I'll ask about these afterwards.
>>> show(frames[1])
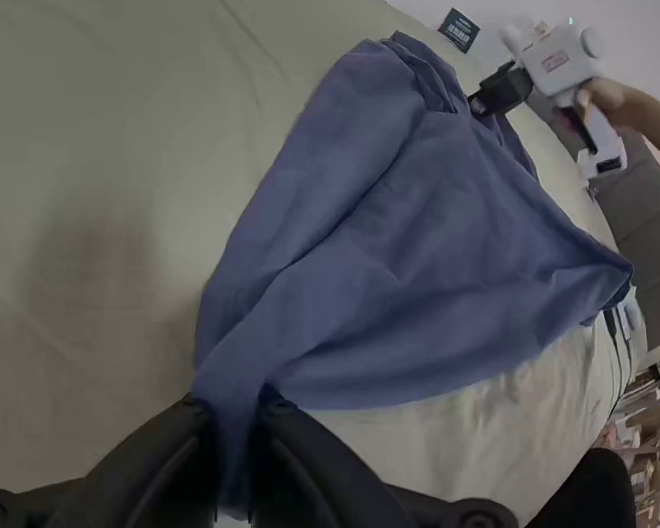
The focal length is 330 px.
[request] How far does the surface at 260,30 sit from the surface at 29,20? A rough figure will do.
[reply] 20 cm.
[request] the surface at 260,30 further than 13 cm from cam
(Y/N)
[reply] Y.
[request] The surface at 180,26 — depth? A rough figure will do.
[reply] 20 cm.
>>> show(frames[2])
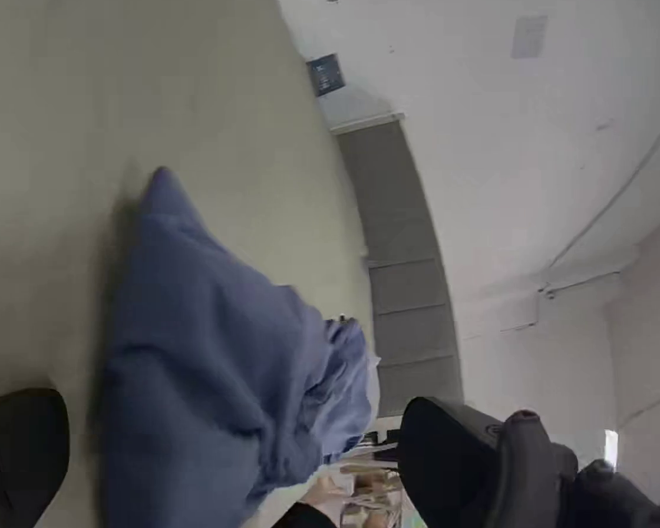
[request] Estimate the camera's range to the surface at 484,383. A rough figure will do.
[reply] 465 cm.
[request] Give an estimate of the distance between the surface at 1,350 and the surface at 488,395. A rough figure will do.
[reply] 554 cm.
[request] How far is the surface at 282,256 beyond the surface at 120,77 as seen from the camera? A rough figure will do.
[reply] 21 cm.
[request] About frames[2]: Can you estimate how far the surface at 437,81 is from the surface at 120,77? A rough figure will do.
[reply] 148 cm.
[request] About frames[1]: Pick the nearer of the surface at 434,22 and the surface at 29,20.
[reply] The surface at 29,20.
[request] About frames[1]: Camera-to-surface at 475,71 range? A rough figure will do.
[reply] 89 cm.
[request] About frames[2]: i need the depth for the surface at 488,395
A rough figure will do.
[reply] 457 cm.
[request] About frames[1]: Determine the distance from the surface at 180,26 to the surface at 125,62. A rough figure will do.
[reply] 8 cm.
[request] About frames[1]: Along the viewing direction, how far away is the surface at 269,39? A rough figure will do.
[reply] 26 cm.
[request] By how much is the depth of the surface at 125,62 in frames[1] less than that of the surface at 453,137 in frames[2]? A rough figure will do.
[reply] 150 cm.
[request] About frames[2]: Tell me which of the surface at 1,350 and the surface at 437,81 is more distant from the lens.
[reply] The surface at 437,81.
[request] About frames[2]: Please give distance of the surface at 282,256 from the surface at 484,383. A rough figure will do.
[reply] 528 cm.
